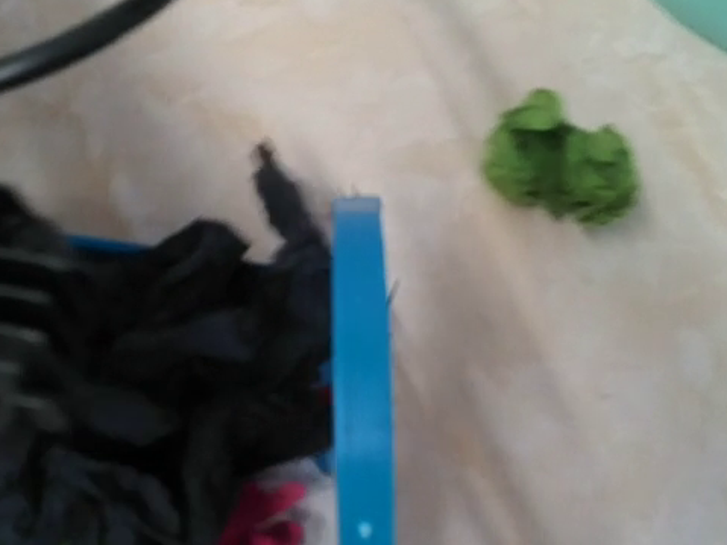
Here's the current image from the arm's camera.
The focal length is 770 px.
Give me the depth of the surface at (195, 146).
23.0 centimeters

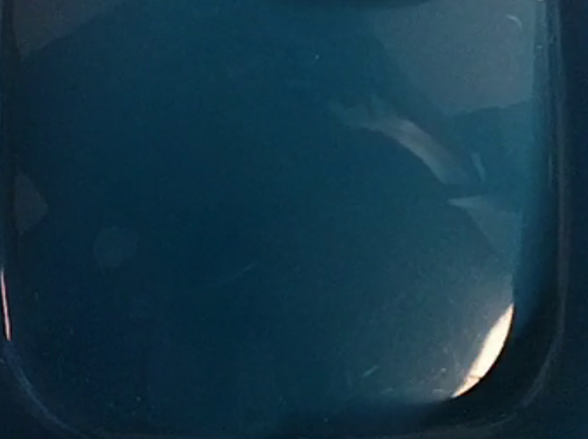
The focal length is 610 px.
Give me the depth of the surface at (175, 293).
10.1 centimeters

